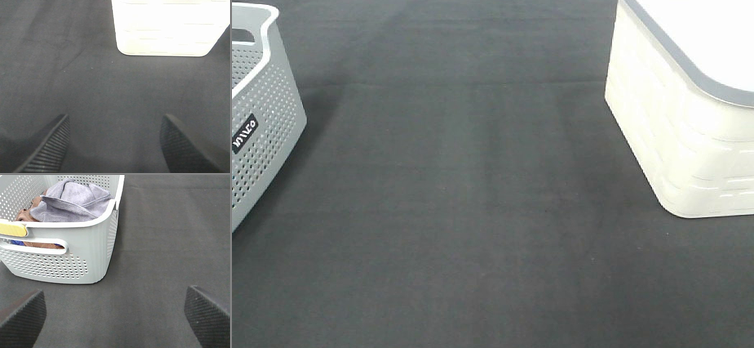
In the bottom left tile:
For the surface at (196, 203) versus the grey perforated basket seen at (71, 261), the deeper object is the surface at (196, 203).
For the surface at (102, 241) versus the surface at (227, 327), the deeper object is the surface at (102, 241).
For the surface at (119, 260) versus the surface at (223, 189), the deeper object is the surface at (223, 189).
